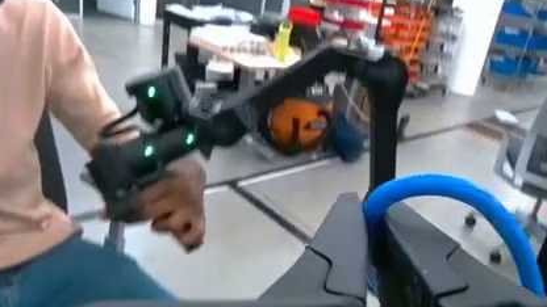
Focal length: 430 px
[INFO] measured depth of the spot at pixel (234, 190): 2.68 m.
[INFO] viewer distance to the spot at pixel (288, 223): 2.39 m.
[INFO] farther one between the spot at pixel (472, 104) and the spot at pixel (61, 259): The spot at pixel (472, 104).
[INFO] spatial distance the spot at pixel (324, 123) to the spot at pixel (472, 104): 3.05 m.
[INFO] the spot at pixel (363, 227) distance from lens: 0.08 m.
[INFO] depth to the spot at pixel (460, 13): 4.91 m.
